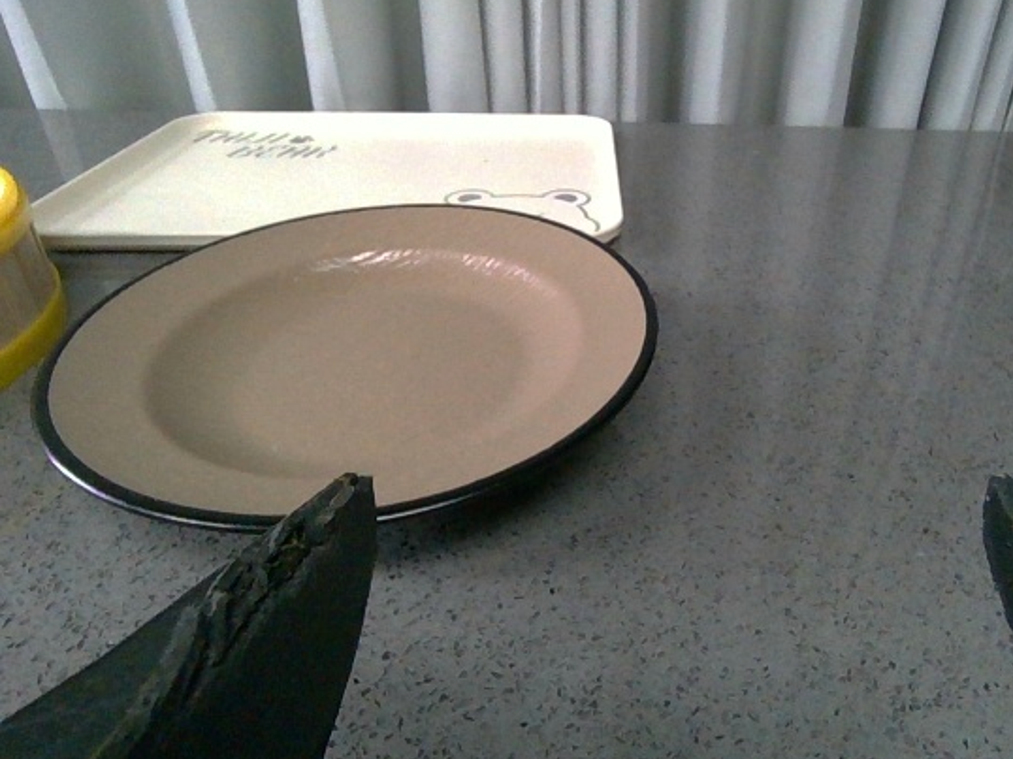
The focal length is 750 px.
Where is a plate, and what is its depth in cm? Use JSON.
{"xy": [428, 349], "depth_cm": 33.1}
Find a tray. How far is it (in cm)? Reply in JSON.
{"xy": [211, 177], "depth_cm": 57.4}
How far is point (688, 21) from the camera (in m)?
0.696
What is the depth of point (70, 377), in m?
0.258
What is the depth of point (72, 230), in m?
0.455
